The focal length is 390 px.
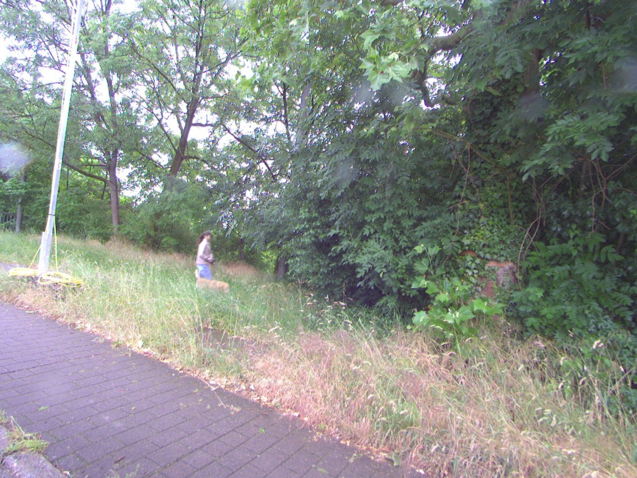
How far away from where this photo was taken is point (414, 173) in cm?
453

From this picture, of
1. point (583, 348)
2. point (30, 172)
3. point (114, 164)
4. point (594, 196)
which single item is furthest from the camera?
point (30, 172)

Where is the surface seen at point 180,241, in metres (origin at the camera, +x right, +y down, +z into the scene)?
(-5.83, 0.10, 16.32)

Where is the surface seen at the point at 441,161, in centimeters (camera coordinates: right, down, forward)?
(146, -88, 478)

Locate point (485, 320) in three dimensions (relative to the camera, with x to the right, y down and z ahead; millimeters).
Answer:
(1697, 793, 4068)

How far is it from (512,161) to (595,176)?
0.79m

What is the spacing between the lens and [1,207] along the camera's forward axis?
19.0m

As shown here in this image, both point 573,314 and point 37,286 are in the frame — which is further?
point 37,286

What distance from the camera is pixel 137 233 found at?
609 inches

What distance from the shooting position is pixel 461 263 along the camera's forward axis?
4.39 meters

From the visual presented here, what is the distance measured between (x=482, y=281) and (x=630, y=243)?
1326mm

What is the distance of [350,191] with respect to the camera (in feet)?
15.5

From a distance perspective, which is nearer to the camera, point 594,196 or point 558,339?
point 558,339

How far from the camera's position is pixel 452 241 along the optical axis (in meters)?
4.42

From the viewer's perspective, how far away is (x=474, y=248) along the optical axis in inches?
169

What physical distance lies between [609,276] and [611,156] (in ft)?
4.92

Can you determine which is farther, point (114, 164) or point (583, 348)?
point (114, 164)

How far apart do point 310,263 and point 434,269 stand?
199cm

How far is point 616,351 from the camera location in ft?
11.3

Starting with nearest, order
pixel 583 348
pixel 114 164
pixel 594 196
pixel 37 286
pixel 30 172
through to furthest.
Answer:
1. pixel 583 348
2. pixel 594 196
3. pixel 37 286
4. pixel 114 164
5. pixel 30 172

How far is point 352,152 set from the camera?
4.29 metres

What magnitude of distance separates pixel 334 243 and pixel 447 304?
2.19 m

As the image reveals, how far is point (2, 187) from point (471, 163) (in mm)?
18556
